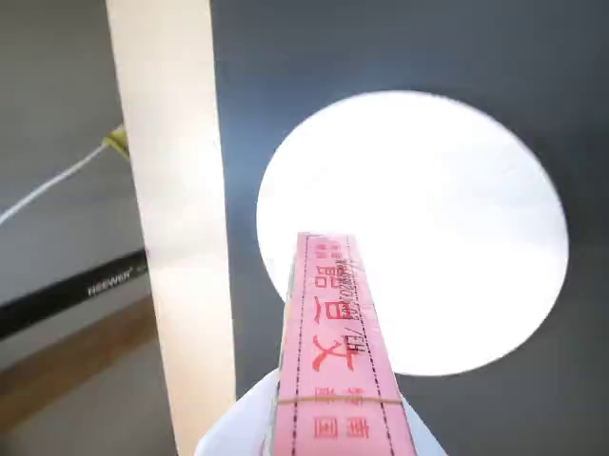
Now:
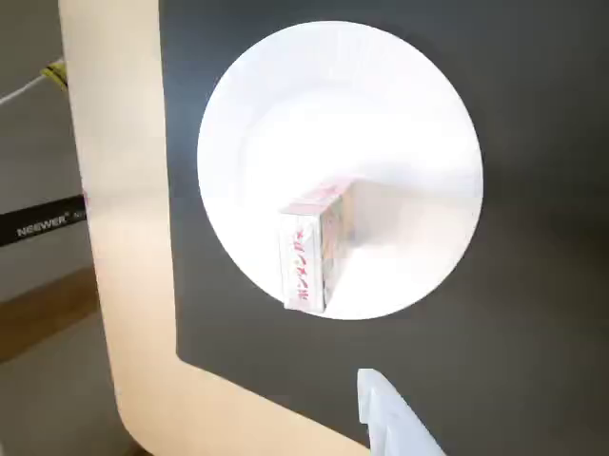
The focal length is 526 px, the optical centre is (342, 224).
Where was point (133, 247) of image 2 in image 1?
[194, 301]
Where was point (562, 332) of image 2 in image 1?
out of view
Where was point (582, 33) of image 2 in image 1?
out of view
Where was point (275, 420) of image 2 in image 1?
out of view
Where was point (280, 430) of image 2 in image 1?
out of view
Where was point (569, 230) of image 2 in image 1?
out of view
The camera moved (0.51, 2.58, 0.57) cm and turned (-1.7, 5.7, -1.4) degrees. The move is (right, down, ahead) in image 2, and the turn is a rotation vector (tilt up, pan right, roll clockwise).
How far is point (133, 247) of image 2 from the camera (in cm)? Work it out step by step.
Match in image 1: (194, 301)
Lens distortion: too large to triangulate
Depth ≈ 35.6 cm
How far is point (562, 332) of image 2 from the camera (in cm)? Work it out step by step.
Match in image 1: out of view, so can't triangulate
Depth ≈ 24.9 cm
